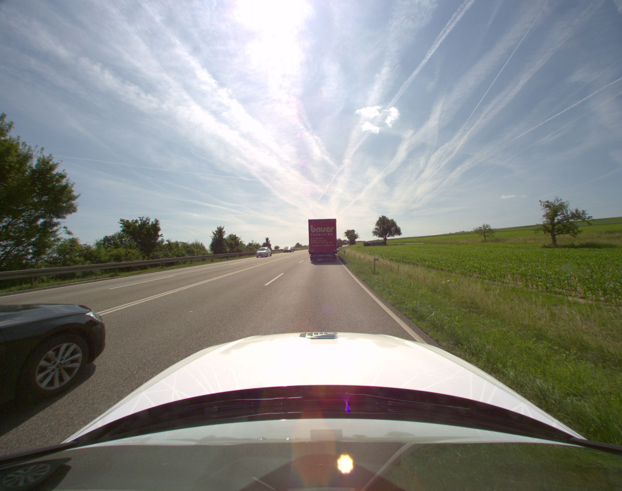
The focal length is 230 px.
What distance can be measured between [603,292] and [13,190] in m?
25.9

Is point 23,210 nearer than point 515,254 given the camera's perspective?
Yes

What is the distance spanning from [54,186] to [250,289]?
13932mm

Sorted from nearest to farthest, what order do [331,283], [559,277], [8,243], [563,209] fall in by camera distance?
1. [331,283]
2. [559,277]
3. [8,243]
4. [563,209]

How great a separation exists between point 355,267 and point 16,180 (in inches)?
725

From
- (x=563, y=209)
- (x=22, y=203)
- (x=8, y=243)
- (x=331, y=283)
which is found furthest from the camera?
(x=563, y=209)

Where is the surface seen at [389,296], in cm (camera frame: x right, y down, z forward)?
(208, 147, 657)

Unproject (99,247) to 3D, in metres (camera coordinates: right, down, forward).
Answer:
(-16.42, 0.23, 17.68)

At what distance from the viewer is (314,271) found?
13641 mm

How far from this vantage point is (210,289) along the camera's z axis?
8529 millimetres

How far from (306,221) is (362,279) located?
1168 centimetres

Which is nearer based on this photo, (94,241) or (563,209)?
(94,241)

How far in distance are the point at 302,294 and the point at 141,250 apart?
20.6 metres

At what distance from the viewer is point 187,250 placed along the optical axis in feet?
84.5

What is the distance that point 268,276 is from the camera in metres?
11.8

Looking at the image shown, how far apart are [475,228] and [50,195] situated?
7104 cm

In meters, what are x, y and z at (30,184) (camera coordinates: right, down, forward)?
(-15.57, -3.20, 12.73)

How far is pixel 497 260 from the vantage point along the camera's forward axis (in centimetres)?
1957

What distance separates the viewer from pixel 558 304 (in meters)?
7.65

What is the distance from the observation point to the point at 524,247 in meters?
32.5

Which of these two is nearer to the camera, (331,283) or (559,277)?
(331,283)

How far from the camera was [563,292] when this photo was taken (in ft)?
31.0

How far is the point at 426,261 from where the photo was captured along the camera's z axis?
2309 cm
